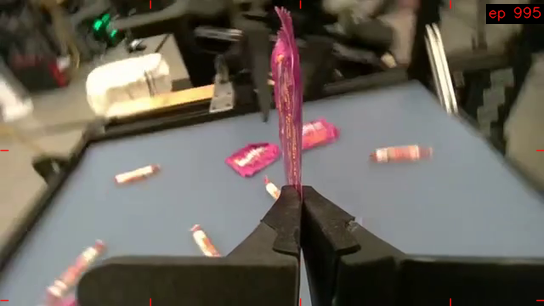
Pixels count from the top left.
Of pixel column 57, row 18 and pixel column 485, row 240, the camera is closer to pixel column 485, row 240.
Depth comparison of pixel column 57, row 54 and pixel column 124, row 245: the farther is pixel column 57, row 54.
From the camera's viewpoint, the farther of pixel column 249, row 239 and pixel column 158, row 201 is pixel column 158, row 201.
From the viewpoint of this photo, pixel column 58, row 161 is 544 mm away.
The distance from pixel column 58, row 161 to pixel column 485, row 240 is 715 mm.
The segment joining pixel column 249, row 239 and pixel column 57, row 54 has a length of 4696 mm.
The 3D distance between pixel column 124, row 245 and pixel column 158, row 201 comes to 80 mm.
